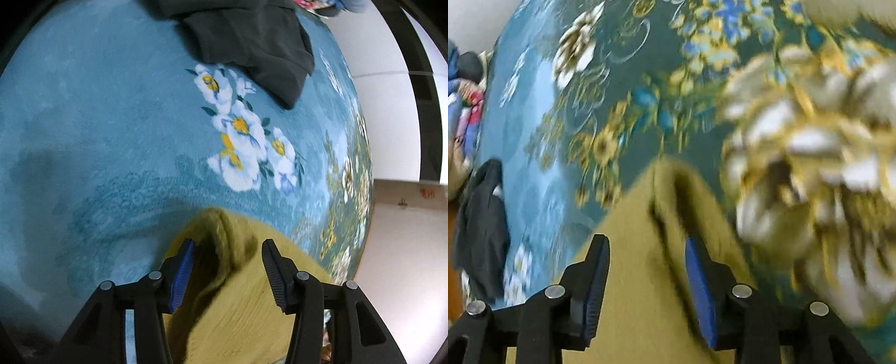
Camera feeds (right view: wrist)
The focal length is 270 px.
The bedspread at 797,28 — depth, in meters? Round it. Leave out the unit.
0.16

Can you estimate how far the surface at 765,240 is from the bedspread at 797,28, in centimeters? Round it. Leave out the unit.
15

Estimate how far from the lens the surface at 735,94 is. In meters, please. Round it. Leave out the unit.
0.19

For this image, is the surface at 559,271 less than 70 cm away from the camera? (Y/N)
Y

